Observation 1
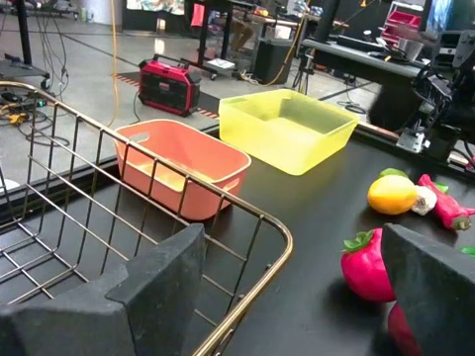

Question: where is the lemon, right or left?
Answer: right

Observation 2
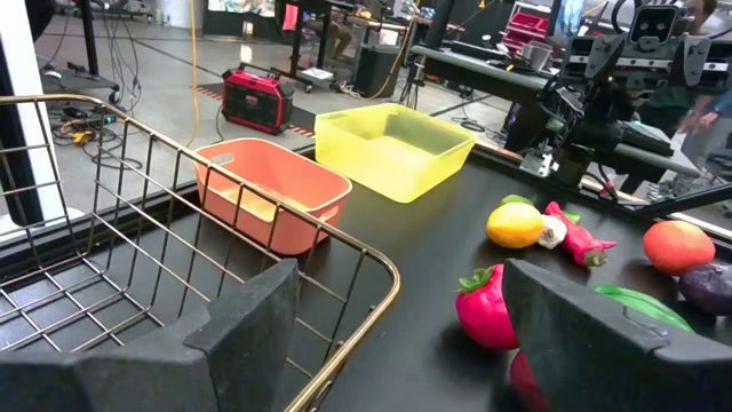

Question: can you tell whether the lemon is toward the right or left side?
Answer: right

